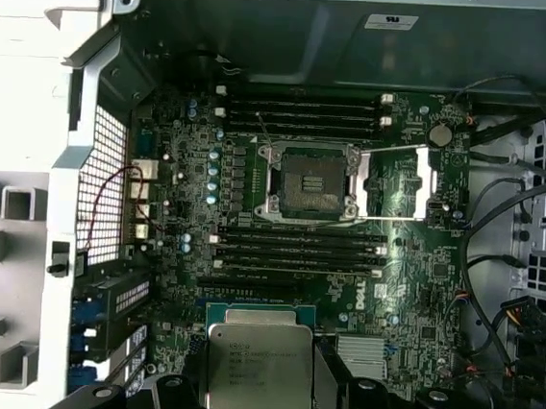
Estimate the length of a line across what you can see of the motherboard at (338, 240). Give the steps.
Actual size ≈ 30.0 cm
Opposite edges: (130, 225), (457, 249)
Size in the image = √((457 − 130)² + (249 − 225)²) = 328 px
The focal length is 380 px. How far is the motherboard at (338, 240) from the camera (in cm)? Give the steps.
Distance = focal length × actual size / size in the image = 380 × 30.0 / 328 = 34.8 cm
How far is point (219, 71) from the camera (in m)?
0.34
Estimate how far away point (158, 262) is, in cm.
35.8
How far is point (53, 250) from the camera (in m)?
0.21
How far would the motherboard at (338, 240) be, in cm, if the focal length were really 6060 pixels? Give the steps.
Distance = focal length × actual size / size in the image = 6060 × 30.0 / 328 = 554.3 cm
